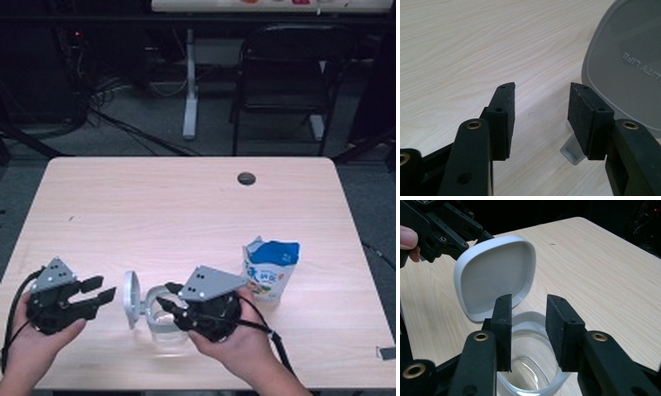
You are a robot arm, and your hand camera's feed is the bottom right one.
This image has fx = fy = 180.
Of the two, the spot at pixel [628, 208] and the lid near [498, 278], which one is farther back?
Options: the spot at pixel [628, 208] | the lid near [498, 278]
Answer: the spot at pixel [628, 208]
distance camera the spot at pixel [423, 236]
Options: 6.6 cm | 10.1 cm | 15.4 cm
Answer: 15.4 cm
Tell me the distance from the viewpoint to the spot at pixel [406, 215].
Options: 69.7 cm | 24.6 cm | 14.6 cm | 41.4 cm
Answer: 14.6 cm
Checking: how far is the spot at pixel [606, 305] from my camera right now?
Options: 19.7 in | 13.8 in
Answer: 13.8 in
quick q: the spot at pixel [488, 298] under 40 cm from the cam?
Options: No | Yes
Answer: Yes
